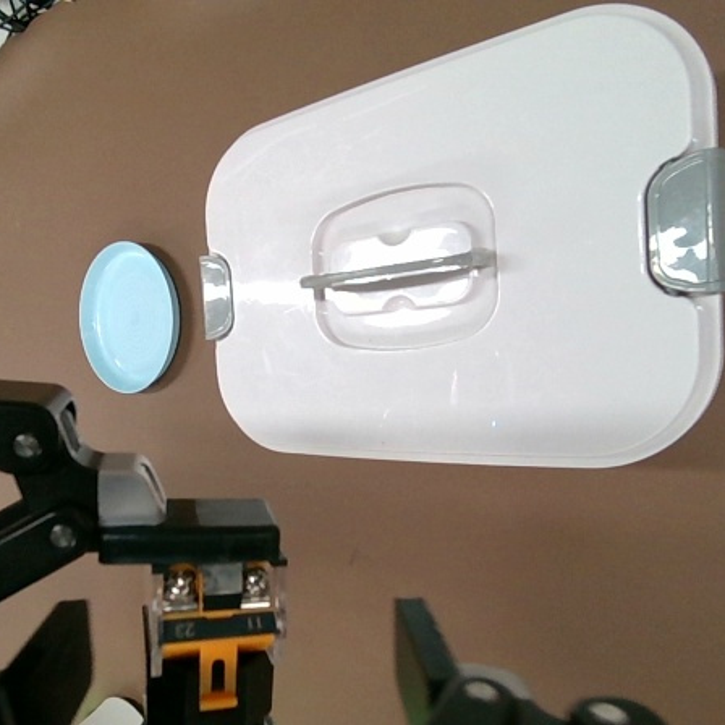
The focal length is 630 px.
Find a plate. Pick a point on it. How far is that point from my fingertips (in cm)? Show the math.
Where the fingertips would meet: pixel (240, 619), depth ≈ 16.4 cm
Plate: pixel (128, 298), depth ≈ 76.5 cm
Ahead = object depth - fingertip depth = 76.5 - 16.4 = 60.1 cm
Right of the fingertips ≈ -17.7 cm
Down from the fingertips ≈ -17.3 cm
Total distance = √(ahead² + right² + down²) = √(60.1² + (-17.7)² + (-17.3)²) = 65.0 cm
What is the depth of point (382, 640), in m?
0.60
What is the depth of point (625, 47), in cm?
29.9
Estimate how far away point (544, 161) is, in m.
0.33
